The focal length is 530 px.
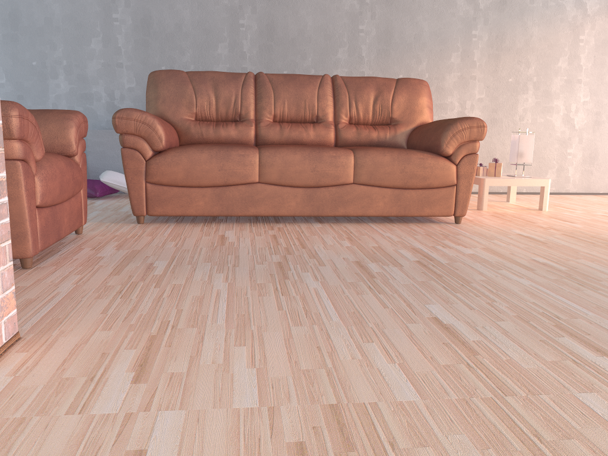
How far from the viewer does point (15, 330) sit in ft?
4.34

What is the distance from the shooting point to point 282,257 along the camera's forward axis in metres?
2.29

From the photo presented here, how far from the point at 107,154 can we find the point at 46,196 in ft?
8.14

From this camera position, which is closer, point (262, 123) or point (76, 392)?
point (76, 392)

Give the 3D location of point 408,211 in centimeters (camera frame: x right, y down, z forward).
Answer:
(64, -10, 319)

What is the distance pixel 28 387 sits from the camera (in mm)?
1089

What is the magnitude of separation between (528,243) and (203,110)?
225cm

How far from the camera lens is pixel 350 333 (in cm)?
142

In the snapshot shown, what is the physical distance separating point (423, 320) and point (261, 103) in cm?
250

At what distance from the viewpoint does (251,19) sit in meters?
4.54

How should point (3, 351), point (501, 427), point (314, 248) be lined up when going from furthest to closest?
point (314, 248) > point (3, 351) > point (501, 427)

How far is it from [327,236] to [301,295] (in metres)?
1.06

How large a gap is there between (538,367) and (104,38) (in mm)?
4341

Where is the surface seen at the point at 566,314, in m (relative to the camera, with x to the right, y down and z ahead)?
(0.80, 0.27, 1.62)

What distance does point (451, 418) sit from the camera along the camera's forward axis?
1.00 meters

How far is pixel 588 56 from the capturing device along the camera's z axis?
4960mm

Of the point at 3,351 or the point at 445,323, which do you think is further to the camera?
the point at 445,323

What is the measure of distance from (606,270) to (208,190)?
2.03 meters

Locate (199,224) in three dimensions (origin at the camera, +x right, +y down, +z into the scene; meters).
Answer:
(-0.61, -0.02, 3.06)

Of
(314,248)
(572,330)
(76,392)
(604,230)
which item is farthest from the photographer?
(604,230)

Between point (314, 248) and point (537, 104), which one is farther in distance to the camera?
point (537, 104)

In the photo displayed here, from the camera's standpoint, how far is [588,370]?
4.01ft

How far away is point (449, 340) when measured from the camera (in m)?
1.39
